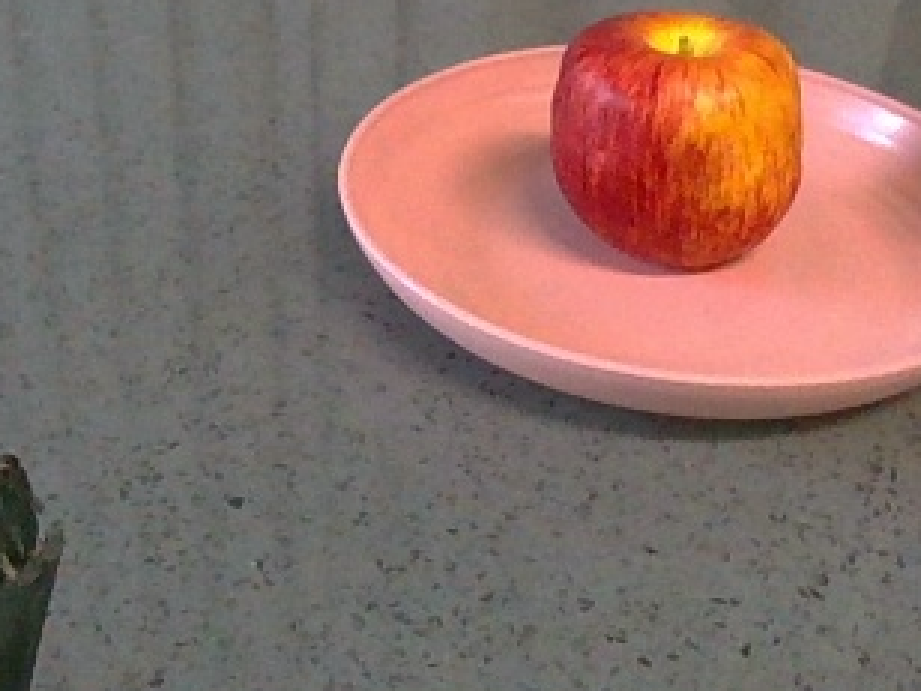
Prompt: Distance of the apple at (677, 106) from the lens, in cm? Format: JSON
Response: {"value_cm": 30.3}

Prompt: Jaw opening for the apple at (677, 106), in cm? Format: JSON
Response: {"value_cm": 6.6}

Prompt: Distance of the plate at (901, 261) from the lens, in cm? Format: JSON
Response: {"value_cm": 34.0}

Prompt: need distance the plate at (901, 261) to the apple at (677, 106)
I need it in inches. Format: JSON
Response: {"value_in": 3.6}

